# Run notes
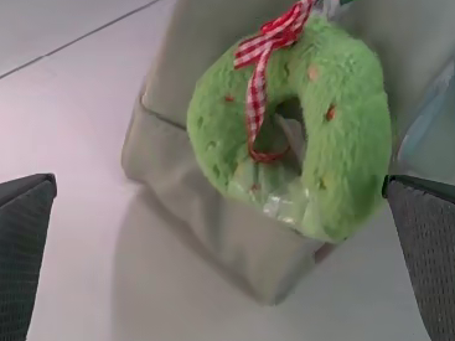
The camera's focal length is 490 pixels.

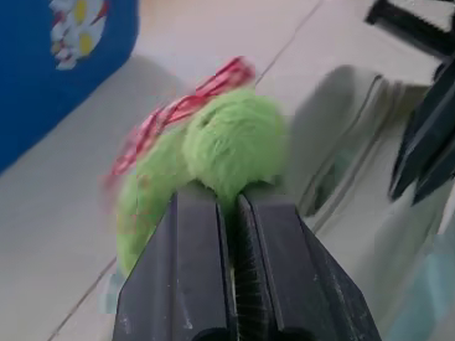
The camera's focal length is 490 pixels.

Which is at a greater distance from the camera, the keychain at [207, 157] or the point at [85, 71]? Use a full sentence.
Between the point at [85, 71] and the keychain at [207, 157], the one that lies farther from the camera is the point at [85, 71].
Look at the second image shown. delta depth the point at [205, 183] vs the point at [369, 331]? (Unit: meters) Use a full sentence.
The camera's distance to the point at [205, 183] is greater than its distance to the point at [369, 331] by 0.024 m.
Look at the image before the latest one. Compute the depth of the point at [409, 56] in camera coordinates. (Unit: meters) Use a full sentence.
From the lens, the point at [409, 56] is about 0.130 m away.
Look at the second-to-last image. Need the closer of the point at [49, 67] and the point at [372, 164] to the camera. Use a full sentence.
Measured from the camera, the closer of the point at [49, 67] and the point at [372, 164] is the point at [372, 164].
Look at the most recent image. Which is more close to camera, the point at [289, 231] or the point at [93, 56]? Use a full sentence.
Between the point at [289, 231] and the point at [93, 56], the one closer to the camera is the point at [289, 231].
